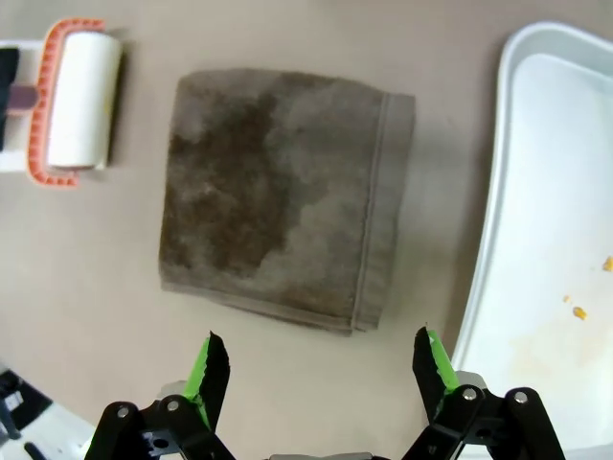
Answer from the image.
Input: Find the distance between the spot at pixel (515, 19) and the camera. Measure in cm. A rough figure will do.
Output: Roughly 18 cm.
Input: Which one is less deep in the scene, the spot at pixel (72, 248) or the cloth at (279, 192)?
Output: The cloth at (279, 192) is closest.
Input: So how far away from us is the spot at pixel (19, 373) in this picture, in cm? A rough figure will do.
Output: Roughly 39 cm from the viewpoint.
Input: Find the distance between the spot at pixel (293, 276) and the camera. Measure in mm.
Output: About 233 mm from the camera.
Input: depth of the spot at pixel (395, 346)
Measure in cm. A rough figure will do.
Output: Looks like 24 cm.
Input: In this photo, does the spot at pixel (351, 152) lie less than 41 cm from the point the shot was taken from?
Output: Yes.
